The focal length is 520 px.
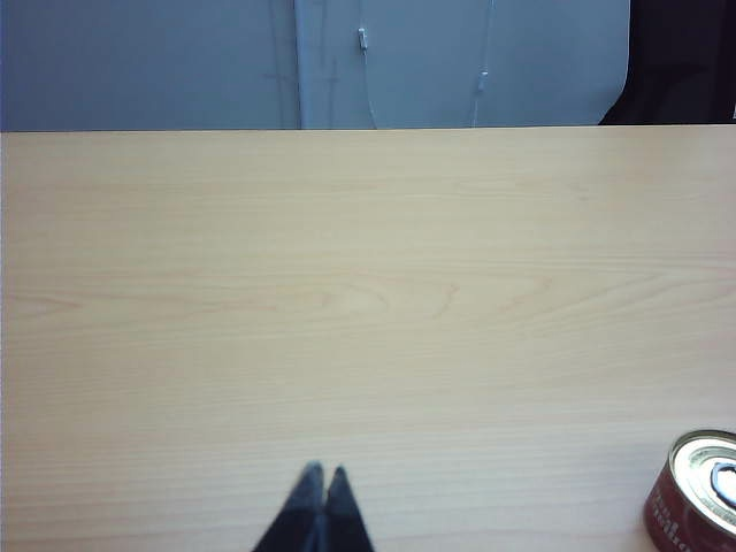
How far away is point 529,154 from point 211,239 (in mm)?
403

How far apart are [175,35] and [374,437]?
6.680 ft

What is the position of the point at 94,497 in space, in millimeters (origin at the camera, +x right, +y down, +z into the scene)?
(-136, 106, 253)

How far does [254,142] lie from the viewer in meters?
0.676

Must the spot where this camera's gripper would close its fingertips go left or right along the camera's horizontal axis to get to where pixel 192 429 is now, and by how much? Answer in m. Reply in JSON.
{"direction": "left", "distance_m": 0.092}

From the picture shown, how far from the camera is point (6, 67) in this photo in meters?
1.911

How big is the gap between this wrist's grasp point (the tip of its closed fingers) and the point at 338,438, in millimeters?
191

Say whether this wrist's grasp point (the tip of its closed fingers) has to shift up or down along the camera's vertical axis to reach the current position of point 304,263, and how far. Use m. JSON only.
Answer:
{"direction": "up", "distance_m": 0.049}

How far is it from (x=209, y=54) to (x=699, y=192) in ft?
6.083

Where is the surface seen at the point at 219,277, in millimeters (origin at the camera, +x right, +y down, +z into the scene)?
(-125, 0, 412)

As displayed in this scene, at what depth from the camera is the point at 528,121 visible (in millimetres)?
2139

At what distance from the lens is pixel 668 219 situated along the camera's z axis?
19.90 inches

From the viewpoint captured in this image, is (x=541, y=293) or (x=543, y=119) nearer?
(x=541, y=293)

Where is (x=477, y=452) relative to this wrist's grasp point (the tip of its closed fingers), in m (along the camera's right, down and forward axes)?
(0.061, 0.052, 0.174)

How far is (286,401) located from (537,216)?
12.48 inches

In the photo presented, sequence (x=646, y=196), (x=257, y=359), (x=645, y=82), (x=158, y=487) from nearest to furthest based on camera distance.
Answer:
1. (x=158, y=487)
2. (x=257, y=359)
3. (x=646, y=196)
4. (x=645, y=82)

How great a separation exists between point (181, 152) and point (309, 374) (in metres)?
0.433

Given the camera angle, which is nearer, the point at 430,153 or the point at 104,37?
the point at 430,153

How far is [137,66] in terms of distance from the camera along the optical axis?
1959mm

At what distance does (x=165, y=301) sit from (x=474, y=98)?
1.929 metres

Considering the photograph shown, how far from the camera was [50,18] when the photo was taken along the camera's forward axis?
184.2 cm

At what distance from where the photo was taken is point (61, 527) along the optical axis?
23.9 cm

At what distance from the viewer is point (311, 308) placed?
1.239 ft

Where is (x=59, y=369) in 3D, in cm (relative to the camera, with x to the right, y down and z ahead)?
(-19.8, 5.7, 32.6)

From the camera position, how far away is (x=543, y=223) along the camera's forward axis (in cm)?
49.0

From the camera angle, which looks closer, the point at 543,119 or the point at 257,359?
the point at 257,359

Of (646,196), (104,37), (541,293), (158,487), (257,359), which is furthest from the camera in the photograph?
(104,37)
